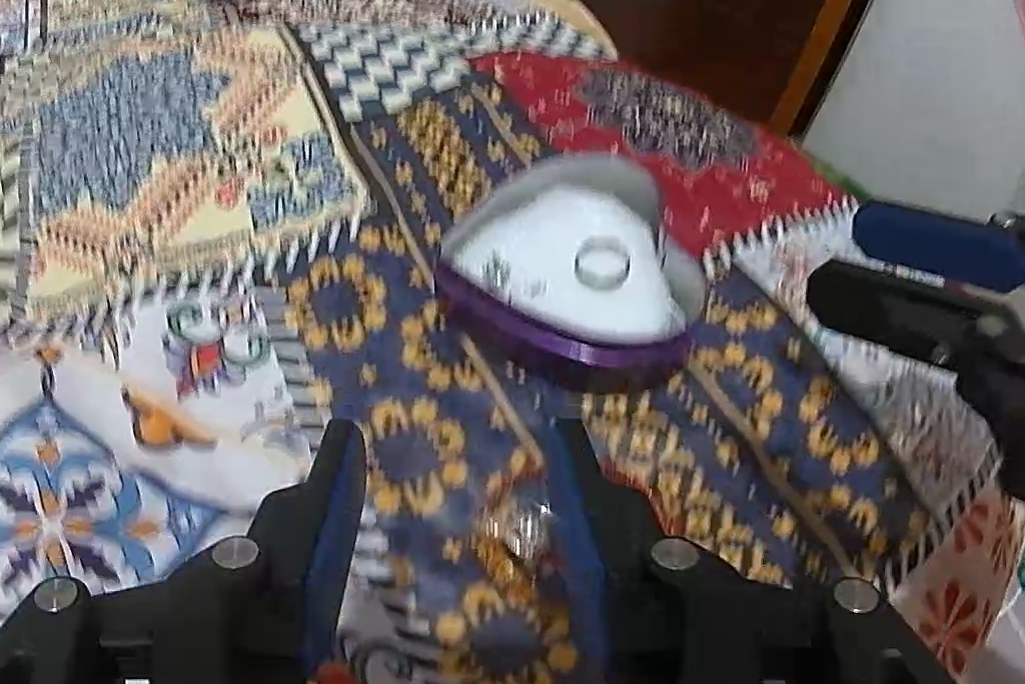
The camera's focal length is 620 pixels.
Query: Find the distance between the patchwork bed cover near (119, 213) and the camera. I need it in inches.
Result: about 10.2 in
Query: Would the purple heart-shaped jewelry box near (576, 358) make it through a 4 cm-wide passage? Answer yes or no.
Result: no
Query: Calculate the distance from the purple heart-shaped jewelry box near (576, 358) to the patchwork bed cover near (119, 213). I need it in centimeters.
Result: about 21.6 cm
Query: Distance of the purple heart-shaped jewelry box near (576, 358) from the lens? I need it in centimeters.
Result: about 20.6 cm
